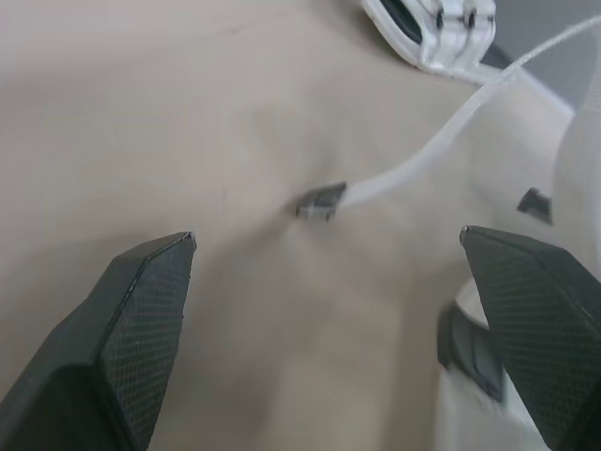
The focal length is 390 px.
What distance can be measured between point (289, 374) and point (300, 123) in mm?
121

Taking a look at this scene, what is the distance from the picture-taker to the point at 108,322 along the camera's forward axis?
60 millimetres

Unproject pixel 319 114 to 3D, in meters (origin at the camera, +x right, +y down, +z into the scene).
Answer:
(0.009, -0.058, 0.201)

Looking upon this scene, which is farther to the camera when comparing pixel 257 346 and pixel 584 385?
pixel 257 346

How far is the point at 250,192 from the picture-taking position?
14.1 centimetres

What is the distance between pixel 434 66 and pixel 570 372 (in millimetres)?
339

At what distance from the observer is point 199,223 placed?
12.0 centimetres

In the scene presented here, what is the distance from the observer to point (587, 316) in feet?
0.199

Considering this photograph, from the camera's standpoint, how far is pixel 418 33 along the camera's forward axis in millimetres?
319

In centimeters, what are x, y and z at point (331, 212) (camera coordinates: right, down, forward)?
(1.2, -0.6, 15.5)

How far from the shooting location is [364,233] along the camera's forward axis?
15.8 cm

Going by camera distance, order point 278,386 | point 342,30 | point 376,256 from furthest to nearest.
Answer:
point 342,30 → point 376,256 → point 278,386

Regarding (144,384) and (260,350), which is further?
(260,350)

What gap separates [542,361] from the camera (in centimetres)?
7.1

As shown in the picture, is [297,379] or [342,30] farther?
[342,30]

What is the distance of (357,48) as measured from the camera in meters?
0.304

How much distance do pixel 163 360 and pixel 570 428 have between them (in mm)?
73

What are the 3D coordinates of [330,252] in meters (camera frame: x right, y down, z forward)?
(0.011, 0.010, 0.143)

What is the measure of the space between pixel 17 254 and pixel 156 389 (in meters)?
0.046

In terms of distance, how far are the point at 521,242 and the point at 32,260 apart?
0.352 feet

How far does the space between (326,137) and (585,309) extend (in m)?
0.143

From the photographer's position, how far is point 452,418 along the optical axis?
11.8cm

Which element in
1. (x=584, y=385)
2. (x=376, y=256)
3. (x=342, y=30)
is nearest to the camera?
(x=584, y=385)
